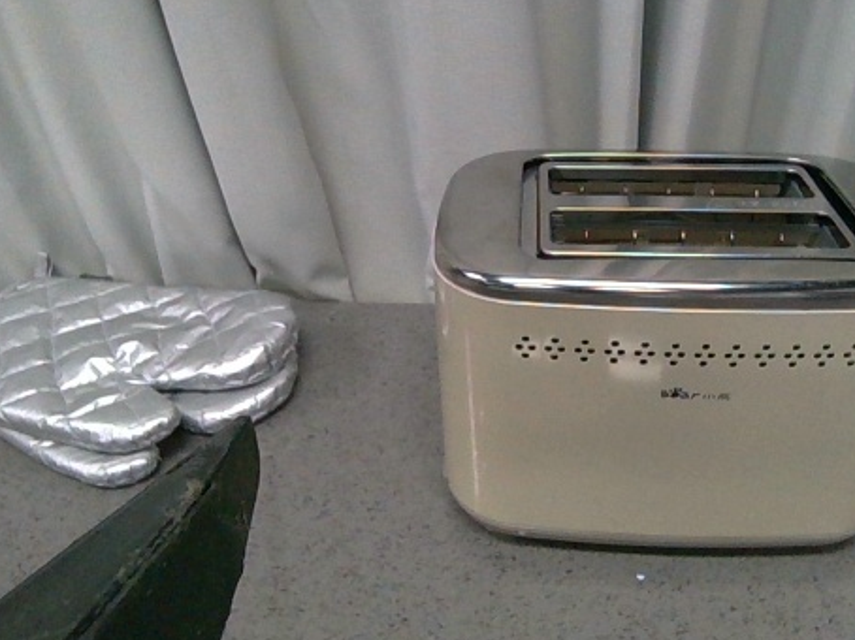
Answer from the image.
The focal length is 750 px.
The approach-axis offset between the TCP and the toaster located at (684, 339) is 19.2 cm.
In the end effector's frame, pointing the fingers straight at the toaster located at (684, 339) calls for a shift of 7.6 cm to the right and 12.1 cm down.
